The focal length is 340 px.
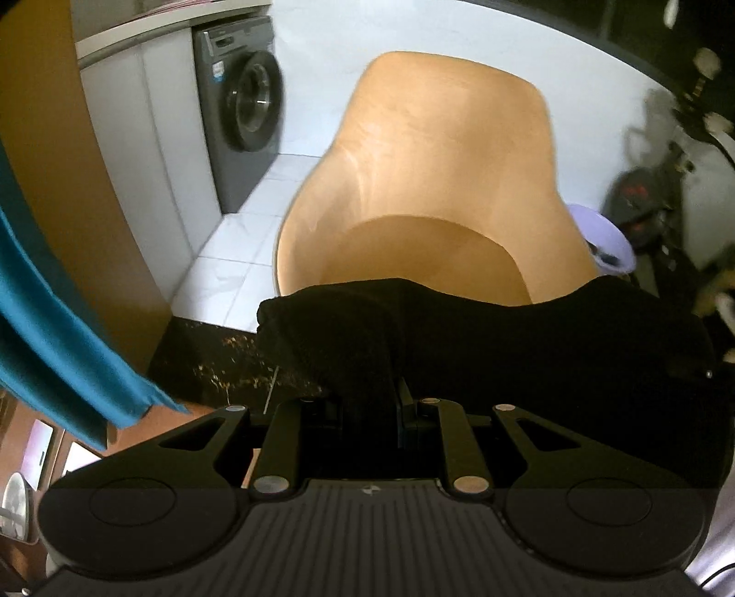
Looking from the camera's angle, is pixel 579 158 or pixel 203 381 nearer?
pixel 203 381

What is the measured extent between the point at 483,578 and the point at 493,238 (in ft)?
2.53

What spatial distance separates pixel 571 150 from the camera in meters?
1.46

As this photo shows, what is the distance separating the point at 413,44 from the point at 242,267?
127.0cm

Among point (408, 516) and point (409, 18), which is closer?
point (408, 516)

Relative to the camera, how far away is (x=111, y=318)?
0.70 metres

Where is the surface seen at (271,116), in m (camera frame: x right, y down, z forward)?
(-0.474, -0.904, 1.439)

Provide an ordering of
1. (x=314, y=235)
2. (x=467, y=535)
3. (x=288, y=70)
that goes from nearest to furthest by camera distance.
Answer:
(x=467, y=535) < (x=314, y=235) < (x=288, y=70)

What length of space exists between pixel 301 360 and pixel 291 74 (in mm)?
1821

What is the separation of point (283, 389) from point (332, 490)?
930 millimetres

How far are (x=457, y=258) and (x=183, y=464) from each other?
66.9 centimetres

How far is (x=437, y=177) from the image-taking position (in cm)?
70.1

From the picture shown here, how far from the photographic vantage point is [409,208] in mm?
744

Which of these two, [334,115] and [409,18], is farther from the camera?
[334,115]

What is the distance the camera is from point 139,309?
2.753 ft

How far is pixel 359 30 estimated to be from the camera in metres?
1.24

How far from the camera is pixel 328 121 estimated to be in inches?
64.31

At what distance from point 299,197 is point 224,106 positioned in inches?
36.88

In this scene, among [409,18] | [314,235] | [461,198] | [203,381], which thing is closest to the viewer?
[314,235]

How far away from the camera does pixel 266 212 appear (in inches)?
56.96

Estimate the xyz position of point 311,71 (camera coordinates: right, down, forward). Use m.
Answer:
(-0.290, -1.166, 1.422)

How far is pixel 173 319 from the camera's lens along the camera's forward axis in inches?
41.15

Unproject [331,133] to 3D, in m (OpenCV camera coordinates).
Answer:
(-0.205, -0.917, 1.689)
